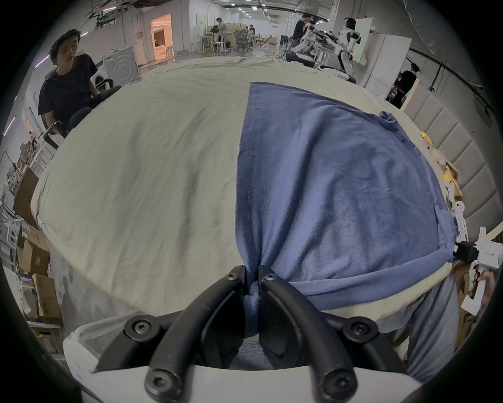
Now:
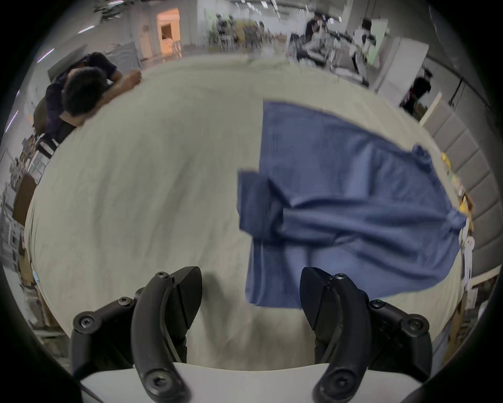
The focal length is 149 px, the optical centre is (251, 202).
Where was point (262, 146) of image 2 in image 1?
[250, 99]
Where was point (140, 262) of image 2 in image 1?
[174, 143]
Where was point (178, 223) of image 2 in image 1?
[202, 125]
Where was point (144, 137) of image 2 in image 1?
[172, 100]
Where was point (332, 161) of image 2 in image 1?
[296, 106]
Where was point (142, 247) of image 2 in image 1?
[177, 136]
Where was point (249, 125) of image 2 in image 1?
[242, 92]
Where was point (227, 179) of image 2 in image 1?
[230, 110]
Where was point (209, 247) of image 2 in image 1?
[220, 130]
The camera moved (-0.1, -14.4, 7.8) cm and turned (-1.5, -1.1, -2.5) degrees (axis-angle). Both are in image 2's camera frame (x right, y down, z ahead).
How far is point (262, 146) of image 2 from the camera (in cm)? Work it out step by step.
Same point in image 1: (250, 99)
Lens distortion: too large to triangulate
Estimated depth ≈ 17.0 cm
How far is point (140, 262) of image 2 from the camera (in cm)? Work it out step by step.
Same point in image 1: (174, 143)
Lens distortion: too large to triangulate
Estimated depth ≈ 10.1 cm
